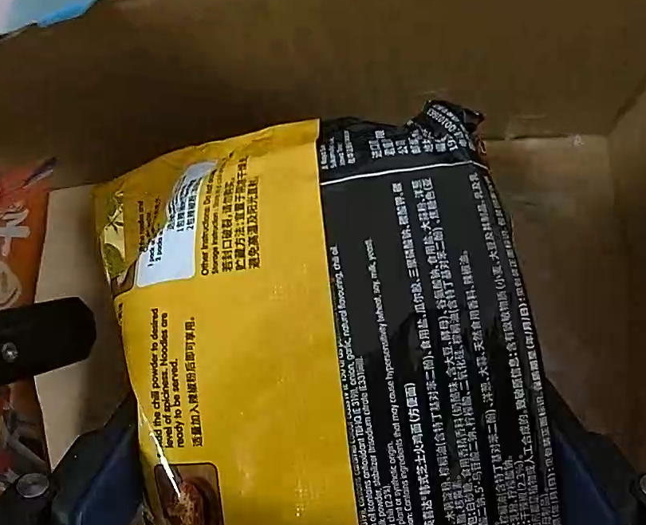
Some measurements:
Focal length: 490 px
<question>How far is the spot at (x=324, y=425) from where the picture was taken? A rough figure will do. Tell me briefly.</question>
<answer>Somewhere near 8 cm.</answer>
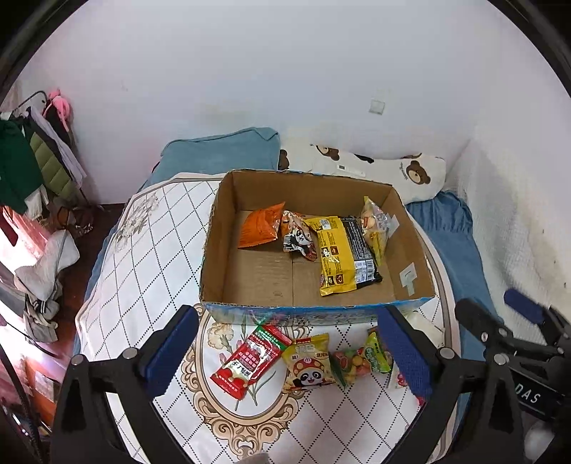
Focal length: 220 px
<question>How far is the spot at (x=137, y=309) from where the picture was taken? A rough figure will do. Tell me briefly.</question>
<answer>Somewhere near 31 cm.</answer>
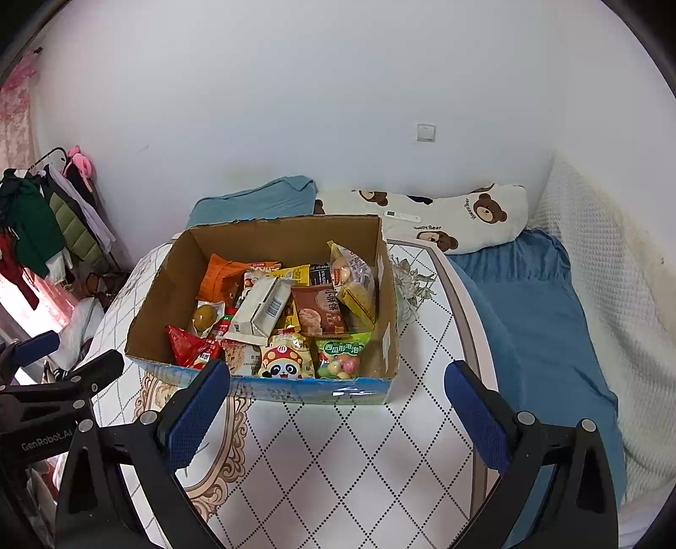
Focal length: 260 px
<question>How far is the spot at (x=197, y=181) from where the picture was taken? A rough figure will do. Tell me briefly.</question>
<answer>Somewhere near 119 cm.</answer>
